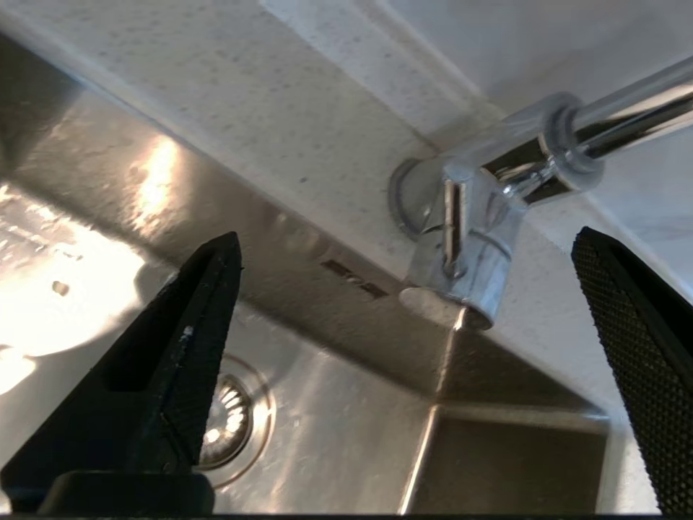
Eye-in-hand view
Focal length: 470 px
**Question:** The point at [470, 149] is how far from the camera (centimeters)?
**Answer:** 21.6

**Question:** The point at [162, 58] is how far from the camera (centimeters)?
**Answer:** 22.1

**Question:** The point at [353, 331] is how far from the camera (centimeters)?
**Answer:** 41.6

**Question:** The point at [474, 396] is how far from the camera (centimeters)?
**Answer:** 45.0

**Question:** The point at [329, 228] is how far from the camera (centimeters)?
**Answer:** 25.7

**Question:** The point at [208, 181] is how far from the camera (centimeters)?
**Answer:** 25.4

